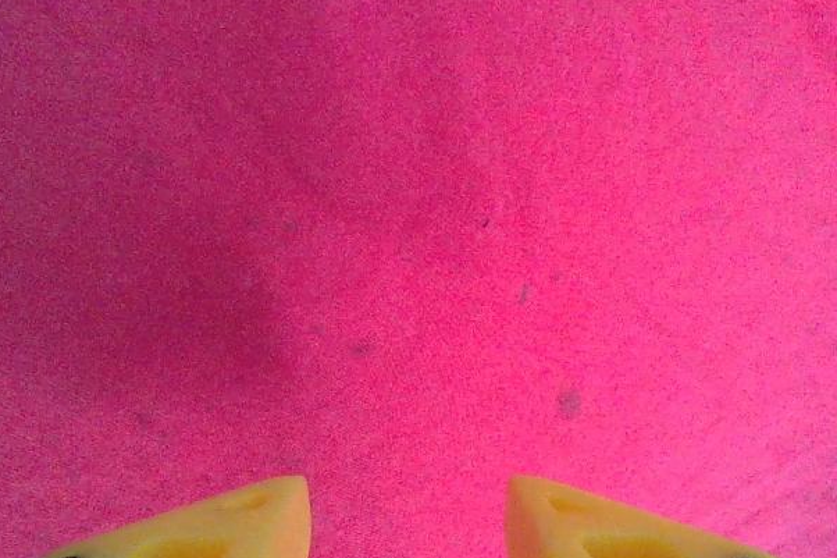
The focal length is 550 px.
Distance from the jaw tips to the red cloth located at column 402, row 237 along the approach axis? (in cm)
Answer: 5.0
Determine whether the gripper is lined up with the red cloth located at column 402, row 237 to a tolerance of 1 centimeter. Reply YES or NO.
Answer: NO.
